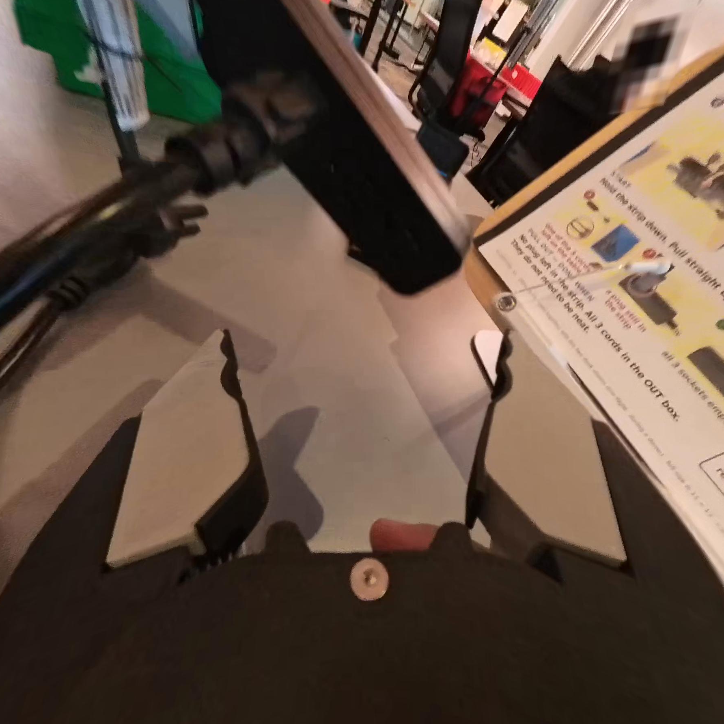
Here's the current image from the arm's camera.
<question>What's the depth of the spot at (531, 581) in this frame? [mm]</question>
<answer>~50 millimetres</answer>
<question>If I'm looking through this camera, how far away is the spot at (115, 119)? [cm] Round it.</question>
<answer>~16 centimetres</answer>
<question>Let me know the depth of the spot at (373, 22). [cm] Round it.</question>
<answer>~311 centimetres</answer>
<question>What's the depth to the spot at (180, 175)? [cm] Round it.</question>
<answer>~8 centimetres</answer>
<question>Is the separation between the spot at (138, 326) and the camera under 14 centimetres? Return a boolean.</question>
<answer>False</answer>
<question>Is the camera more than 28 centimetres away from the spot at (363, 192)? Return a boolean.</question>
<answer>False</answer>
